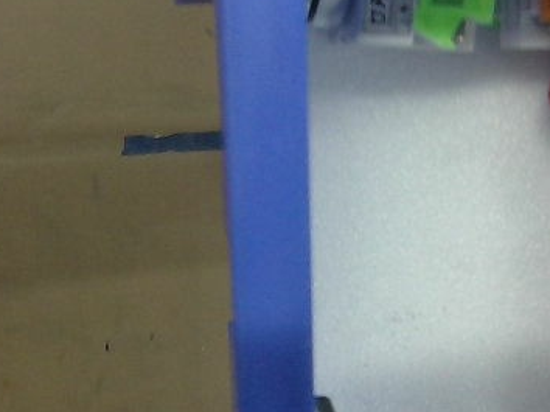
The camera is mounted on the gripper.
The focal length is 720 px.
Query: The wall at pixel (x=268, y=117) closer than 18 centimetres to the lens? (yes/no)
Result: Yes.
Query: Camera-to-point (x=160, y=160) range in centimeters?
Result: Point (x=160, y=160) sits about 36.2 centimetres away.
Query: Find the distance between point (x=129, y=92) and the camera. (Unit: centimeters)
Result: Its depth is about 35.0 centimetres.
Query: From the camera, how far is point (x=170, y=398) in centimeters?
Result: That's 39.6 centimetres.
